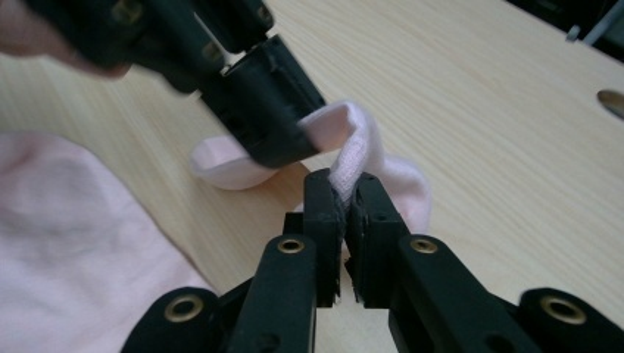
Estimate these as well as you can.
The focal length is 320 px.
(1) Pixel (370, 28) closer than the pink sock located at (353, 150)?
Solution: No
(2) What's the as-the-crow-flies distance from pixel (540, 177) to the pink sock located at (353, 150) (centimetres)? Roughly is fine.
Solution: About 21 centimetres apart.
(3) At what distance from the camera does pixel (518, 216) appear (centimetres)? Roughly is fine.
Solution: About 21 centimetres.
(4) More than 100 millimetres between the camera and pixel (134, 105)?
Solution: Yes
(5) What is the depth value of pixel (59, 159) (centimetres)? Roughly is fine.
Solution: Its depth is about 19 centimetres.
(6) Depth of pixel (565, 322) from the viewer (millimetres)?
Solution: It's roughly 54 millimetres from the lens.
